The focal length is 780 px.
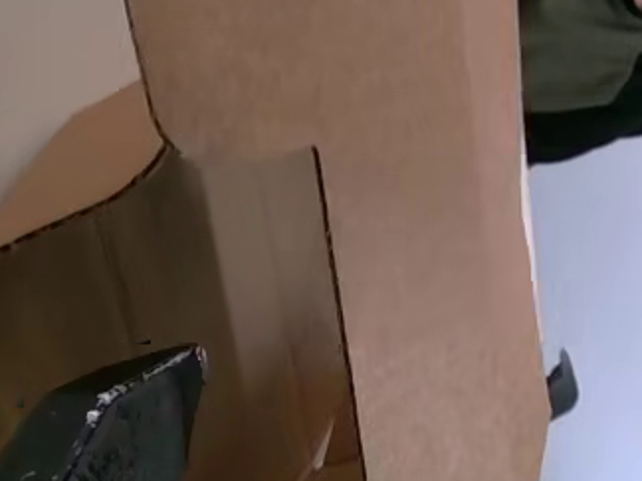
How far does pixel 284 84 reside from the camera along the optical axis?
89mm

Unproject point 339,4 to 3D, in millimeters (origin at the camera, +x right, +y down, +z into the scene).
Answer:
(3, -28, 95)

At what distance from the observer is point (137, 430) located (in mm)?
79

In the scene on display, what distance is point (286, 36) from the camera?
8.9cm

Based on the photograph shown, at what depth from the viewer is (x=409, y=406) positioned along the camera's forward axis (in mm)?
109

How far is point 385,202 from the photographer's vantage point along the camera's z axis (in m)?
0.102

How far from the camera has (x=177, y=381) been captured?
0.301 ft

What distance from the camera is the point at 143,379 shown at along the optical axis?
0.082m

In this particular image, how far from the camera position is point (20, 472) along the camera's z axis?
6.6 cm

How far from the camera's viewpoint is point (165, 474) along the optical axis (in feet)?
0.284
